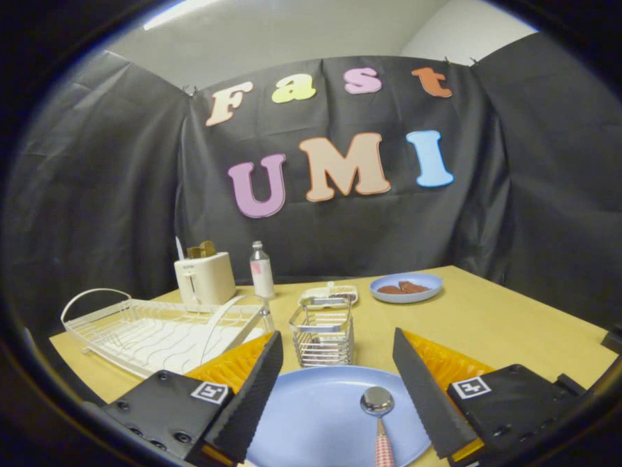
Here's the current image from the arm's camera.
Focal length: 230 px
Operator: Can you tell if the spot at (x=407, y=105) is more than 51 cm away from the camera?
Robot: Yes.
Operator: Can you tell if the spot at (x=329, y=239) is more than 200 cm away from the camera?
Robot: No.
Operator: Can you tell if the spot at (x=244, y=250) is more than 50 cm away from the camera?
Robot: Yes.
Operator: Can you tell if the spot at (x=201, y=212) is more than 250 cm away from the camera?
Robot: No.
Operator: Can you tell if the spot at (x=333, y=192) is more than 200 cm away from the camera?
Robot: No.
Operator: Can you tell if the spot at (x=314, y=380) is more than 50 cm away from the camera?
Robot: No.
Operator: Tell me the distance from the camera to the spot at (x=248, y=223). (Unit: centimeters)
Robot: 105.3 cm.
